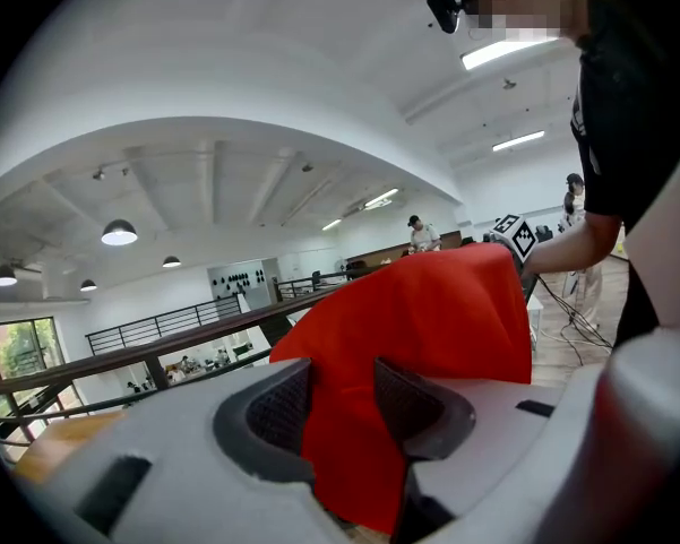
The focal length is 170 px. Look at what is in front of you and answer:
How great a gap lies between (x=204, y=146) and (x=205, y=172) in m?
0.82

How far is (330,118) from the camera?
1264mm

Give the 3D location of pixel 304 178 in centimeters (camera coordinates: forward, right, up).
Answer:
(432.0, -96.6, 258.6)

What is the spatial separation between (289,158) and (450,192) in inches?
146.54

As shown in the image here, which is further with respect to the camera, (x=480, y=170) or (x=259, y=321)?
(x=480, y=170)

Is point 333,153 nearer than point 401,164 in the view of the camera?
Yes

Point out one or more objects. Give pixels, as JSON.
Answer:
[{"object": "red cloth", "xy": [432, 316]}]

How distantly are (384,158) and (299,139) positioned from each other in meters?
1.01

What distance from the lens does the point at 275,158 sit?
3.34 metres

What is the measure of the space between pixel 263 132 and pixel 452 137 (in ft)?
14.11

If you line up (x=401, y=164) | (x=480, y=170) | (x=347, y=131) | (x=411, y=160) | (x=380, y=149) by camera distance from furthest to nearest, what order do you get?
1. (x=480, y=170)
2. (x=411, y=160)
3. (x=401, y=164)
4. (x=380, y=149)
5. (x=347, y=131)

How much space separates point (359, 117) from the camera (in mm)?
1554

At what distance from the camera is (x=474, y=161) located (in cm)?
372.5

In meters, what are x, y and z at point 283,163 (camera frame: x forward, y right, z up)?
(3.364, -1.266, 2.435)

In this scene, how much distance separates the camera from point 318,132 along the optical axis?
114.0 cm

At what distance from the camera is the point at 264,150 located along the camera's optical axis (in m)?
2.96

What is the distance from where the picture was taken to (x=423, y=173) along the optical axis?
7.911ft

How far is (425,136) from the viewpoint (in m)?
2.90
